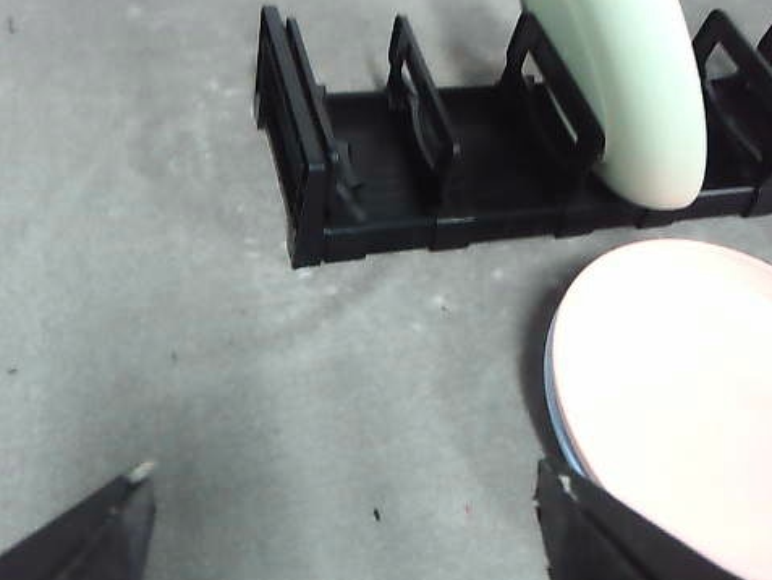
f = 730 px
Relative to the gripper, is the pink plate at <716, 405> on the left? Answer yes or no. no
What's the forward offset of the pink plate at <716, 405> from the fingertips along the tool axis (centimetres)? Just the number. 24.0
